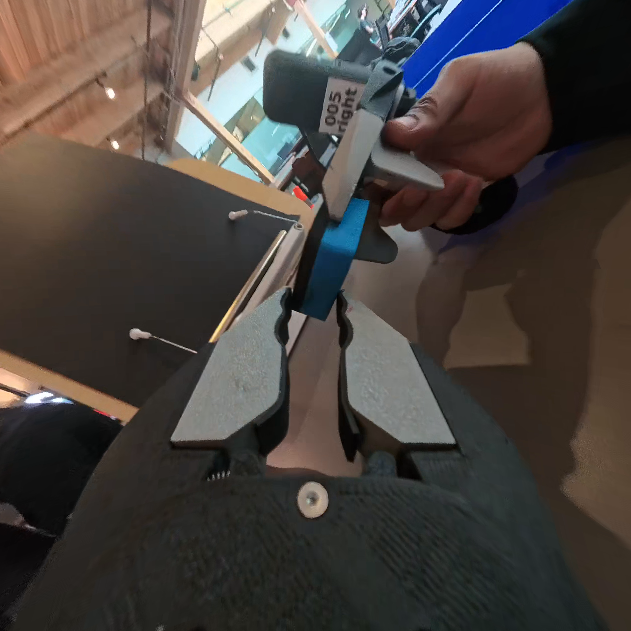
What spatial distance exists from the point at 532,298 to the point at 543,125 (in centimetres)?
12.2

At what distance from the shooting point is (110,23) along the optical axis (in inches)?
136.87

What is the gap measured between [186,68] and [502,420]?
21.421 feet

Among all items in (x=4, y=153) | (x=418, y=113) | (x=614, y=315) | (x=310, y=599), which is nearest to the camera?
(x=310, y=599)

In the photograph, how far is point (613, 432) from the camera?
0.350ft

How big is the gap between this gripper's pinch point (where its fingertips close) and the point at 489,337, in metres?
0.115

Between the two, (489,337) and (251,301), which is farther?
(251,301)

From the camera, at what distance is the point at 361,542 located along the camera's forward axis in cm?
4.5

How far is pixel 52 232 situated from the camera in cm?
30.2

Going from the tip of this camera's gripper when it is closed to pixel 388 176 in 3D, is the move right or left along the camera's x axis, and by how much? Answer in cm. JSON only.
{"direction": "right", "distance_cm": 3.7}

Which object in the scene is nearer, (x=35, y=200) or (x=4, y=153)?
(x=35, y=200)

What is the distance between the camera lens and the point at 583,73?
16.3 cm

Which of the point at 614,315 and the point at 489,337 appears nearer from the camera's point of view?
the point at 614,315

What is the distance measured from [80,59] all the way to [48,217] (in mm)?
4977

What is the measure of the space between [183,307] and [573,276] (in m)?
0.314

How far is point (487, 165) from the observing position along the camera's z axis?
0.624 feet

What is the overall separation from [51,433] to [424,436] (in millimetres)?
1366

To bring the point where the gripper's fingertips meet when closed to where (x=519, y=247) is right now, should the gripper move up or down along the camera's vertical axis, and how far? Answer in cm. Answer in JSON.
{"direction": "up", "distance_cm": 3.4}

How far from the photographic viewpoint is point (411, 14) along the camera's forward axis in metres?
4.103

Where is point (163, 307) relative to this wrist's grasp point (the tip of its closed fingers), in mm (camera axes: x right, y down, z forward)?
(-157, 7, 123)

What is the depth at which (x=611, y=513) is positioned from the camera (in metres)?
0.096

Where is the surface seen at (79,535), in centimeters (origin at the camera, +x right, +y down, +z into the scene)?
(-4.3, 4.0, 4.8)

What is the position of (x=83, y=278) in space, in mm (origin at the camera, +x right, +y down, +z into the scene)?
(-243, -39, 277)

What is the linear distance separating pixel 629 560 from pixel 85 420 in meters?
1.540

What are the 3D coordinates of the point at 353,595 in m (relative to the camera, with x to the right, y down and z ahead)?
(0.006, 0.042, 0.039)

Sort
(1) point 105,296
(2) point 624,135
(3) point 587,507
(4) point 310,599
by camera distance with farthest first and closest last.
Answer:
(1) point 105,296, (2) point 624,135, (3) point 587,507, (4) point 310,599

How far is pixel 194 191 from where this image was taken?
0.363 metres
